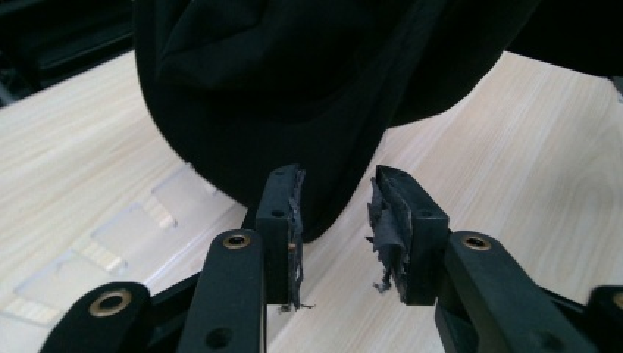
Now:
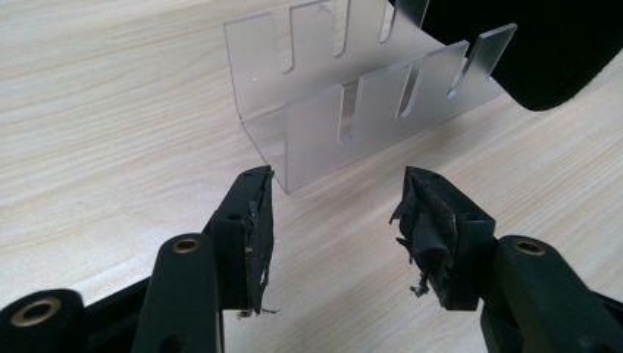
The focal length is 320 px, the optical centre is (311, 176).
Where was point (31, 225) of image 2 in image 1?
out of view
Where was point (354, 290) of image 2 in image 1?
out of view
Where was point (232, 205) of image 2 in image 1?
on the gripper
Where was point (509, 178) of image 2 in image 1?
[330, 326]
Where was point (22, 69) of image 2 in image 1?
out of view
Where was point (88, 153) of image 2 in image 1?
out of view
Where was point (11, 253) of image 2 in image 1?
out of view
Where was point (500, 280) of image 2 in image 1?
on the gripper
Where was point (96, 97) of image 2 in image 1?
out of view
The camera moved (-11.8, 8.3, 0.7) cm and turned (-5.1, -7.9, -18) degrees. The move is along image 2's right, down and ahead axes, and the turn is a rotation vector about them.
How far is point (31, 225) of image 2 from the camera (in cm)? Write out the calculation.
In image 1: out of view, so can't triangulate
Estimated depth: about 17.1 cm
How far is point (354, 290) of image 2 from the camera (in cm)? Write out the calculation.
In image 1: out of view, so can't triangulate
Estimated depth: about 16.3 cm
